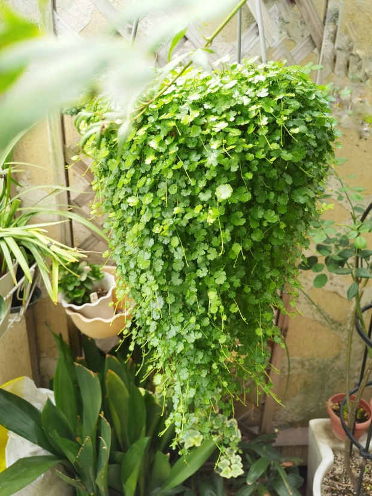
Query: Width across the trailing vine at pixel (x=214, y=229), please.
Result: Roughly 37.8cm.
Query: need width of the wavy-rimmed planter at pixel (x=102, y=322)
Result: Roughly 17.5cm.
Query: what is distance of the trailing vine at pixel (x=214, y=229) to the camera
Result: Roughly 98.4cm.
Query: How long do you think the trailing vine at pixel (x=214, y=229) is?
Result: Roughly 68.2cm.
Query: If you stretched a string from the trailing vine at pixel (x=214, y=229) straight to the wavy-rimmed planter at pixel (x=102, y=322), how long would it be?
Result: Roughly 46.4cm.
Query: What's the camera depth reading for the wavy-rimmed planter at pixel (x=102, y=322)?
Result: Roughly 132.1cm.
